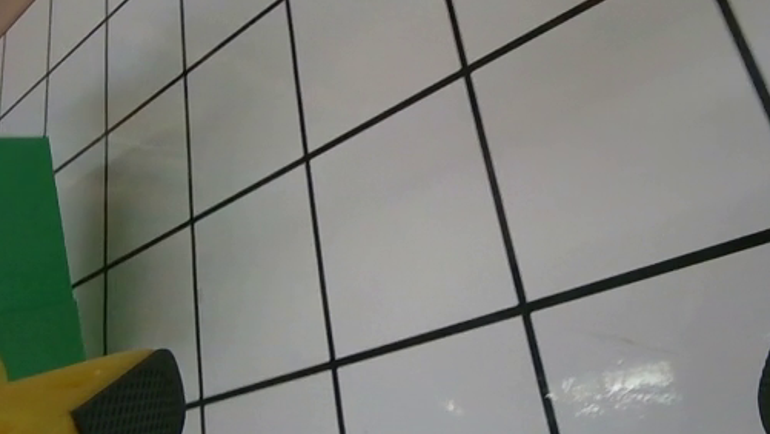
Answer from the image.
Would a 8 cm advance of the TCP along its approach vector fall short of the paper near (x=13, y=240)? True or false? True
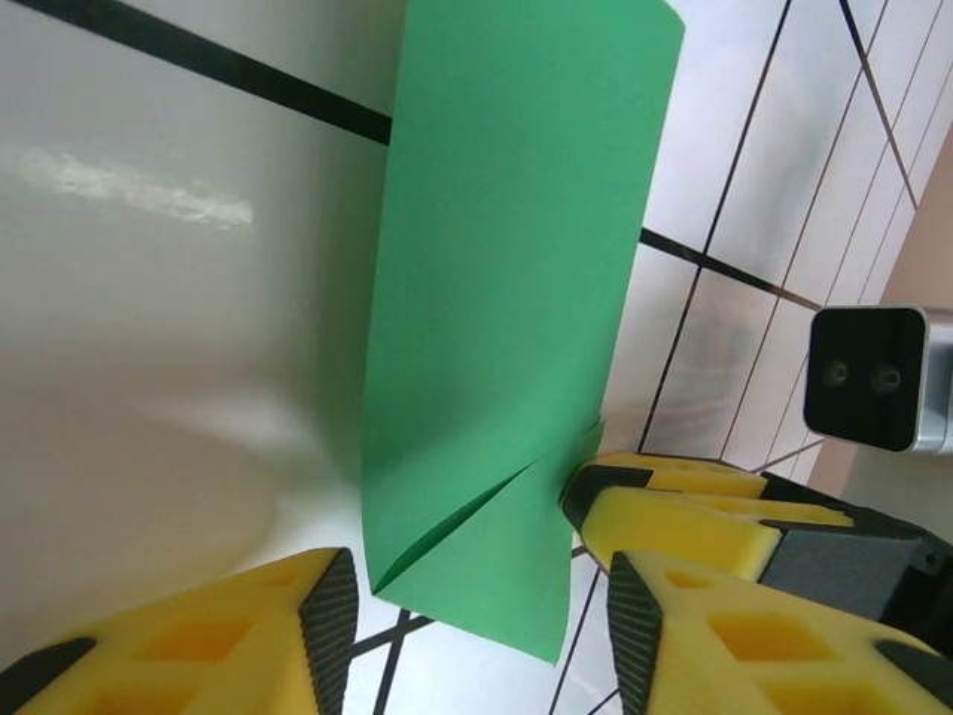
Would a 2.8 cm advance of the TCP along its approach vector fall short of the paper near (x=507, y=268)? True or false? True
